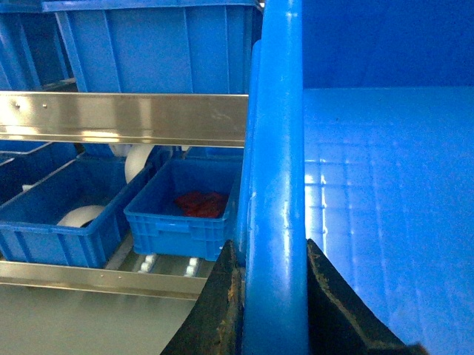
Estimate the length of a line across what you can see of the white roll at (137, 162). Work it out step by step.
Physical span ≈ 7.5 cm
Opposite edges: (127, 157), (143, 165)
Span in the image = sqrt((143 - 127)^2 + (165 - 157)^2) = 18 px
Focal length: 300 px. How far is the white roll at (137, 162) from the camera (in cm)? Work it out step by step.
Depth = focal length * physical span / span in the image = 300 * 7.5 / 18 = 125.0 cm
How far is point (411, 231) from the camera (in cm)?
23.1
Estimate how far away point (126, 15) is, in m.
0.474
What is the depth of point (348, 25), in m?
0.247
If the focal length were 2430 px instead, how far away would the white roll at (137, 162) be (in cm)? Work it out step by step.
Depth = focal length * physical span / span in the image = 2430 * 7.5 / 18 = 1012.5 cm
